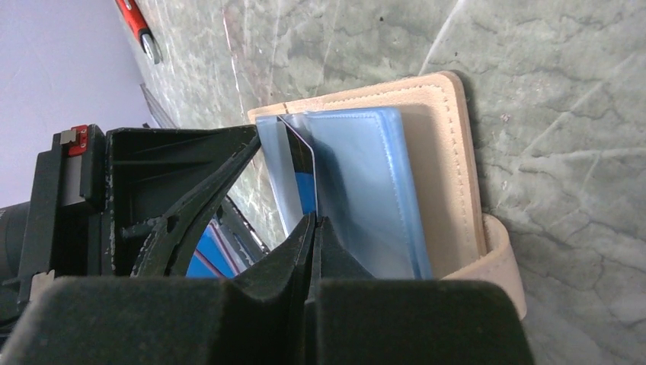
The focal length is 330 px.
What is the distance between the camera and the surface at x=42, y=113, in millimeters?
around 593 mm

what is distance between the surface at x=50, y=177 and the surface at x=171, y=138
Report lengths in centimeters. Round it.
around 6 cm

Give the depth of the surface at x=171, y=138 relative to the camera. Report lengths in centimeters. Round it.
around 19 cm

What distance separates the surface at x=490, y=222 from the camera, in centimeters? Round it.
around 9 cm

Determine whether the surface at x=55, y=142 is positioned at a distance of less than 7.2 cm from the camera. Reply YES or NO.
NO

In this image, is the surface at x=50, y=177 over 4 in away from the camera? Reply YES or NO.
YES

